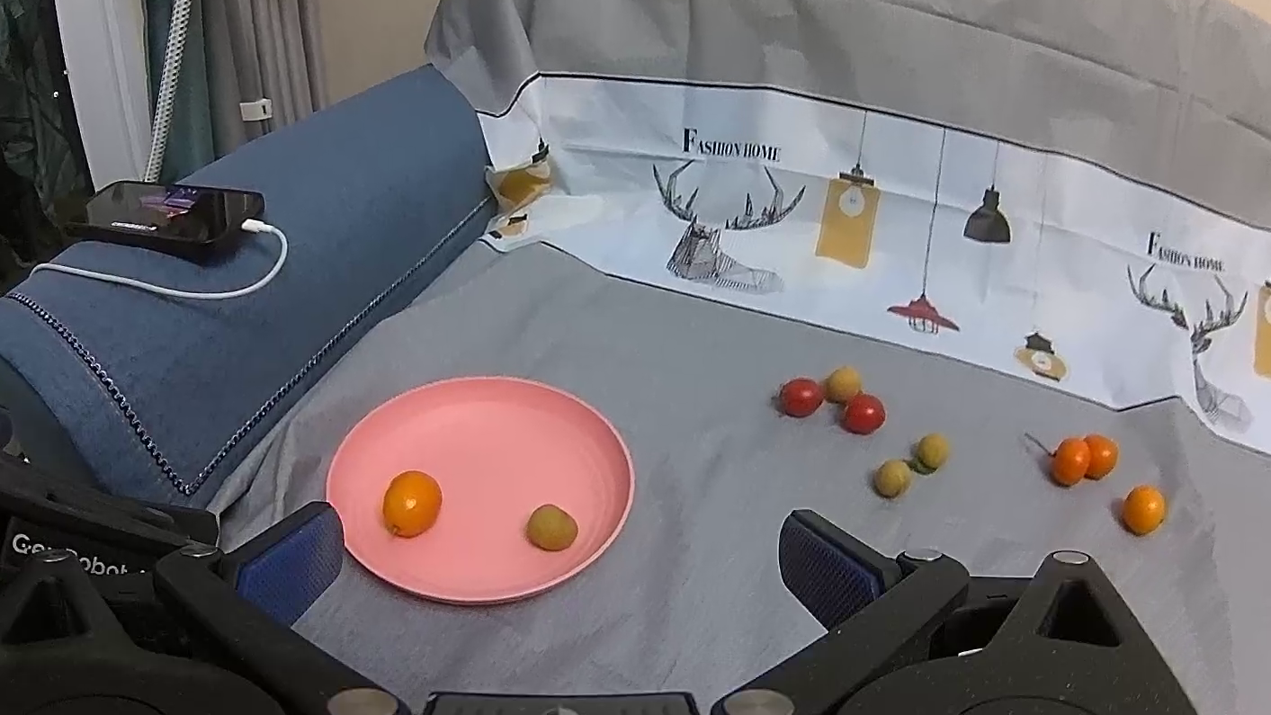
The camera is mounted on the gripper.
Looking at the picture, what's the actual width of the orange fruit at pixel 411,499?
A: 3.5 cm B: 2.2 cm
A: 3.5 cm
How long would a straight line from the grey cloth at pixel 685,605 to the yellow-green fruit at pixel 550,528 be?
A: 19.1 cm B: 9.3 cm C: 39.0 cm
B: 9.3 cm
